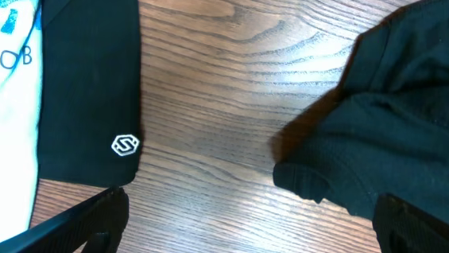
(1) To grab the black fabric @ column 90, row 113, do I steer left or right? Answer in a sentence.
Solution: Aligning the TCP with the black fabric @ column 90, row 113 requires a shift to the left.
(2) How far left or right should I steer the arm to line up with the white logo @ column 125, row 144 (cm)? No need to be exact. Answer in a sentence.
Solution: The left/right displacement of the white logo @ column 125, row 144 relative to the tool tip is 10 centimetres to the left.
(3) Give the along-axis distance from the fingertip plane to the black fabric @ column 90, row 113. Use cm. No need to be exact. Answer in a sentence.
Solution: The along-axis distance from the fingertips to the black fabric @ column 90, row 113 works out to 11 centimetres.
(4) if the hand moves 20 centimetres straight ahead, does it still fall short of the white logo @ column 125, row 144
Solution: no
